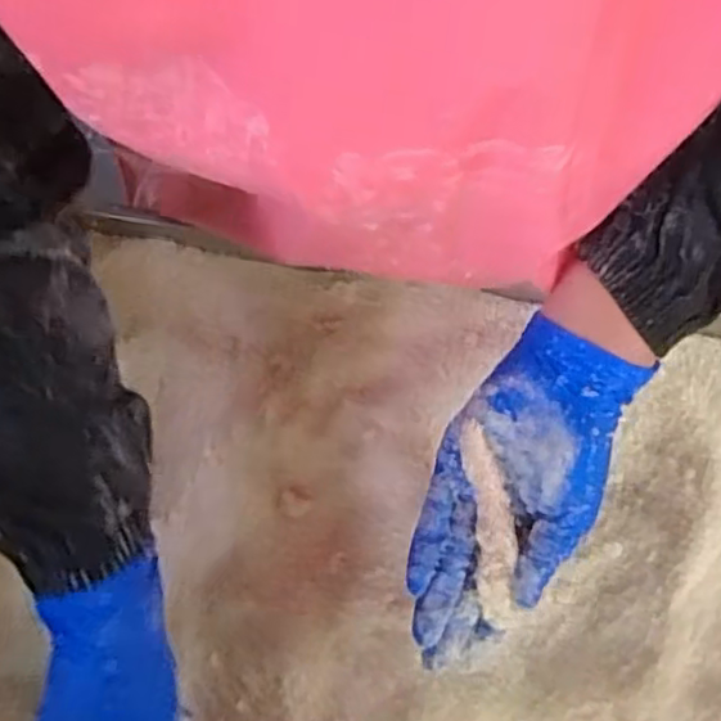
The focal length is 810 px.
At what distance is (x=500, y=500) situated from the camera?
403 millimetres

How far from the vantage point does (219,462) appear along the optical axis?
1.696 ft

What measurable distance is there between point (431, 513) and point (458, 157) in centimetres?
20.7

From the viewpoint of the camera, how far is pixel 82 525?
38.4 cm

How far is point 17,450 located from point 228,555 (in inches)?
6.61

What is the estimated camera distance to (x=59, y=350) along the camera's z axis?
36.9 cm

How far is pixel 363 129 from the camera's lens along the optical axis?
0.875 ft

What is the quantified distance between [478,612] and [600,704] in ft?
0.320

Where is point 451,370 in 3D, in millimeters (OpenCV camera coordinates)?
(60, 6, 497)

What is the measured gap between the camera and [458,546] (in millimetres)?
413

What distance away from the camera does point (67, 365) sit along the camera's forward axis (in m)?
0.371

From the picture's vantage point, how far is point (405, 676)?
1.514 ft

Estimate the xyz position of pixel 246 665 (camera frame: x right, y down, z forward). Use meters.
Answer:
(-0.060, 0.173, 0.478)

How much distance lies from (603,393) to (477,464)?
0.073 m

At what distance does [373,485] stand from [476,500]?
8.7 centimetres

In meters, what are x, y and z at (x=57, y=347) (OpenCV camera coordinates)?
(-0.125, -0.006, 0.368)

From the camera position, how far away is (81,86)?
27.5cm

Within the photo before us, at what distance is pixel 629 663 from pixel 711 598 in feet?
0.212
